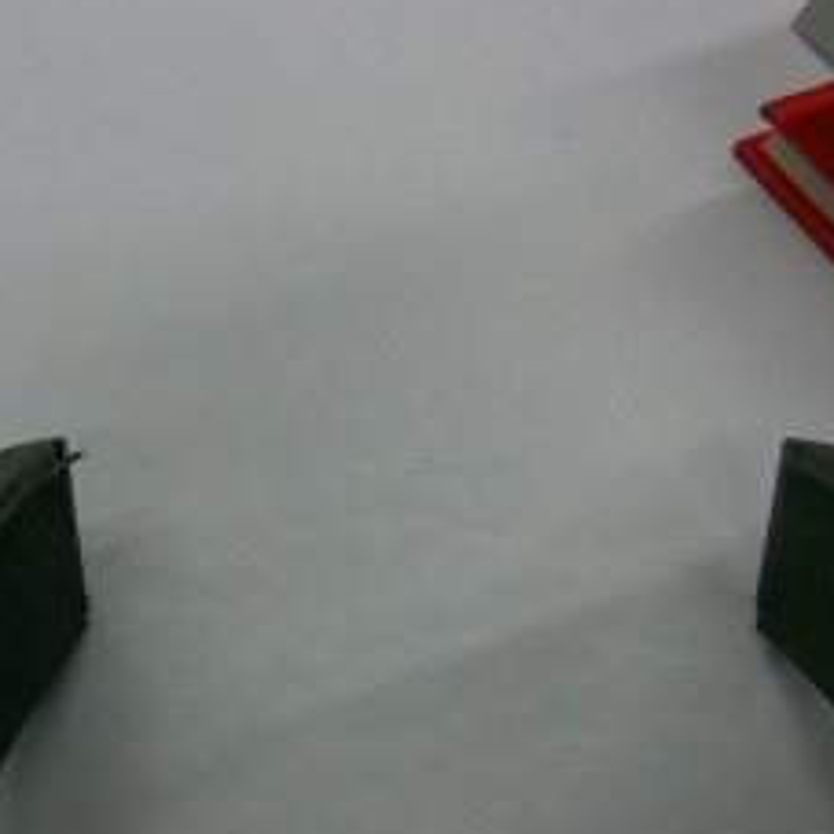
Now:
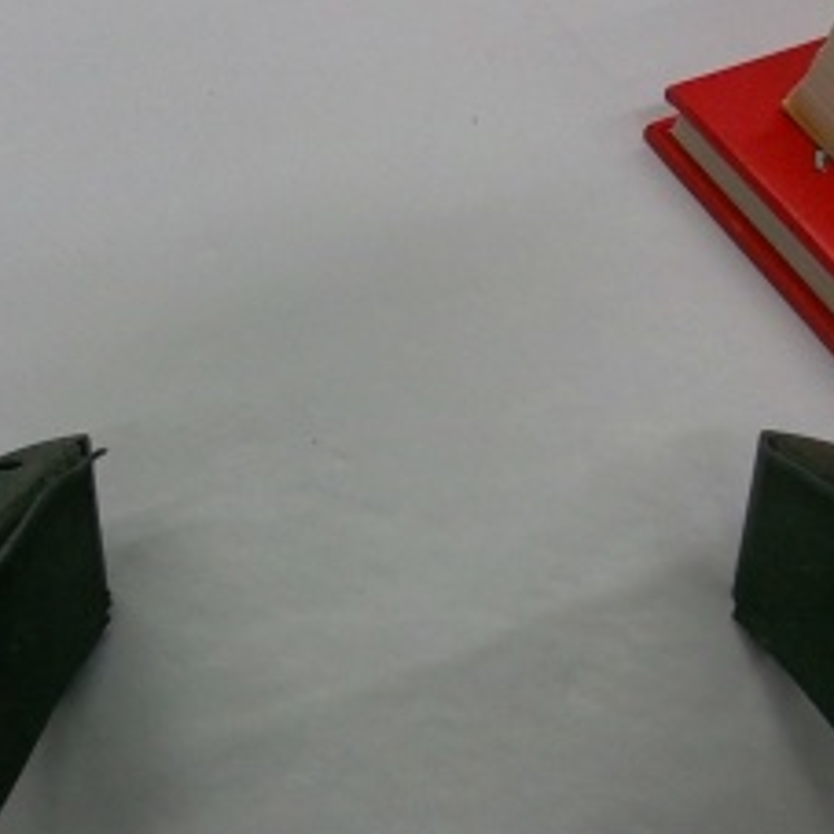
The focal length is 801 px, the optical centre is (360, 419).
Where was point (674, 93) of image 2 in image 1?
[769, 109]
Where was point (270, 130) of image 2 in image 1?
[361, 137]
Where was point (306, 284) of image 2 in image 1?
[410, 292]
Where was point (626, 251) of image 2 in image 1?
[722, 263]
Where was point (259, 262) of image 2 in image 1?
[360, 270]
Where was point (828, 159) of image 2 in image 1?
out of view
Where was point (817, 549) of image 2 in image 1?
on the gripper
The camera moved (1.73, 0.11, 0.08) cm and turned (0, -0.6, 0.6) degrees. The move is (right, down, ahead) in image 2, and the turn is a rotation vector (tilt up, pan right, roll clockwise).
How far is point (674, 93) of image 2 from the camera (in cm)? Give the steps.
In image 1: (769, 109)
Lens distortion: small
Without the rotation = (769, 109) rotated by (0, 0.6, -0.6) degrees = (776, 103)
Parallax in x = 776 − 674 = 102 px
Pixels from centre = 776 − 360 = 416 px
Depth = (focal length × move right − pixels from centre × move ahead) / parallax = (801 × 1.73 − 416 × 0.08) / 102 = (1385.73 − 33.28) / 102 = 1352.45 / 102 = 13.3 cm
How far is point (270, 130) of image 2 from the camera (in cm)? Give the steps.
In image 1: (361, 137)
Lens distortion: small
Without the rotation = (361, 137) rotated by (0, 0.6, -0.6) degrees = (366, 137)
Parallax in x = 366 − 270 = 96 px
Pixels from centre = 366 − 360 = 6 px
Depth = (focal length × move right − pixels from centre × move ahead) / parallax = (801 × 1.73 − 6 × 0.08) / 96 = (1385.73 − 0.48) / 96 = 1385.25 / 96 = 14.4 cm
